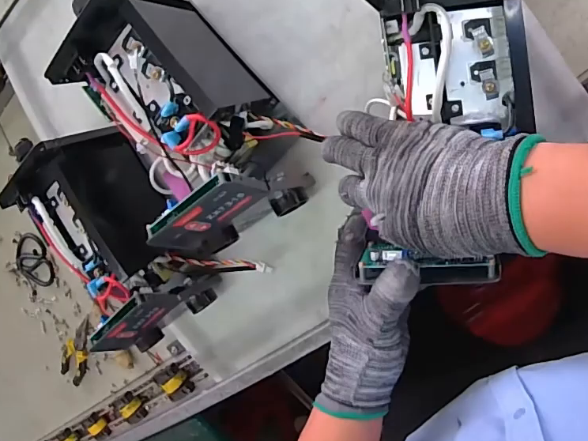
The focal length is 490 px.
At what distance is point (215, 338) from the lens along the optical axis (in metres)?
0.630

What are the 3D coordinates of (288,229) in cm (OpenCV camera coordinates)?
(-0.7, 1.0, 55.6)

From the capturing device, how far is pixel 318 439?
387mm

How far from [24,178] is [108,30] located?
0.596 ft

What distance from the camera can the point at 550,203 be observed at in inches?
8.93

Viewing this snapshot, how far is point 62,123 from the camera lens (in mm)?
604

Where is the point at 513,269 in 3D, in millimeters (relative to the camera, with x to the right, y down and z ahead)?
(415, 104, 868)

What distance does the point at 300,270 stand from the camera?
0.567 meters

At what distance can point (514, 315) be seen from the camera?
0.811 m

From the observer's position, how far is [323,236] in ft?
1.787

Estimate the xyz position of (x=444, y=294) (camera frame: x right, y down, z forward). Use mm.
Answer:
(309, 162, 982)

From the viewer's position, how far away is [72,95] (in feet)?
1.944

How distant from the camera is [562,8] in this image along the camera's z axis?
44.8 cm

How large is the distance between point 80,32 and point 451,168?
0.339 meters
